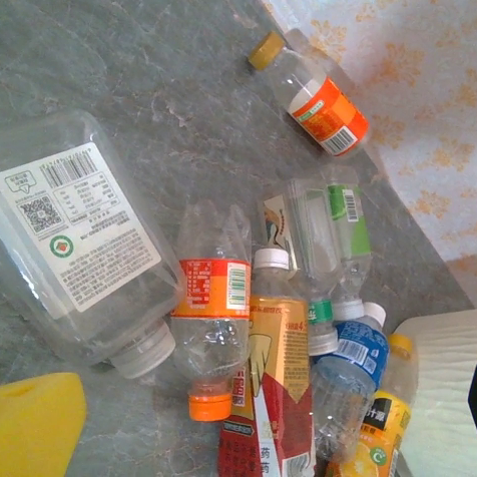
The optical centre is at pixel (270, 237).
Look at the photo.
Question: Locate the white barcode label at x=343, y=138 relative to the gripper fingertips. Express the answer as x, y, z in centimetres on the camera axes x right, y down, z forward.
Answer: (8.0, -14.6, 34.9)

